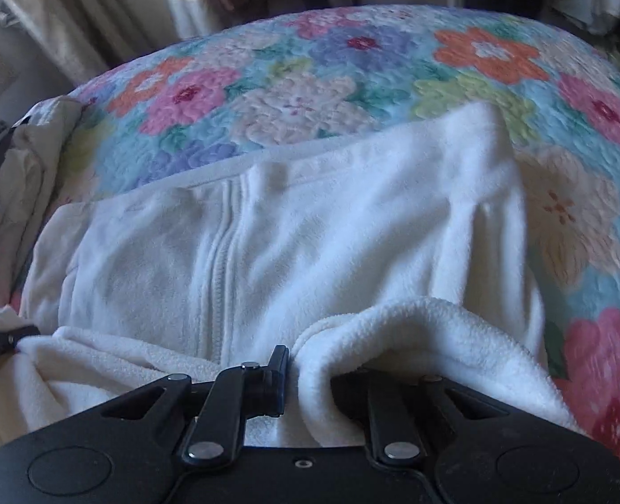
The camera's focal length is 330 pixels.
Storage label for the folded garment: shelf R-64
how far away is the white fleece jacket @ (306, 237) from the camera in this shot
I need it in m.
0.232
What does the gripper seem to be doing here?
Folding or handling a garment
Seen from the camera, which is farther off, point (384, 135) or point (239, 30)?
point (239, 30)
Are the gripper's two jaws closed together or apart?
Apart
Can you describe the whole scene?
A black two-jawed gripper is at the bottom of the view, with white fleecy fabric looped up around one of its jaws. A white garment with a zip or seam line lies on a bedspread covered in pink, orange, purple and cream flowers. More pale fabric lies at the left edge.
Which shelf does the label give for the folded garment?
The label gives shelf R-64.
